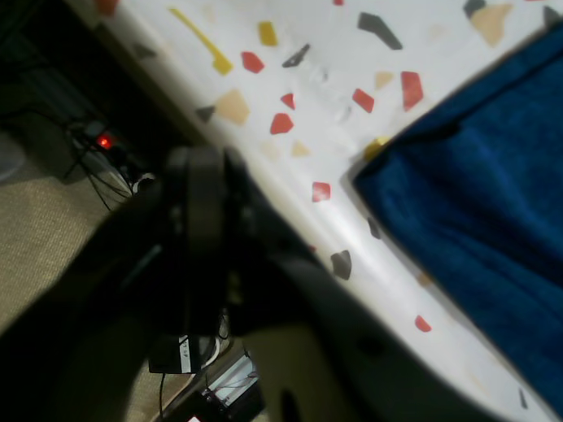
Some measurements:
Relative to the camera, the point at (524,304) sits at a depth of 19.0 cm.
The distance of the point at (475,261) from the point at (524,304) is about 2.6 cm.
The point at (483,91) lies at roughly 18.5 cm from the camera.
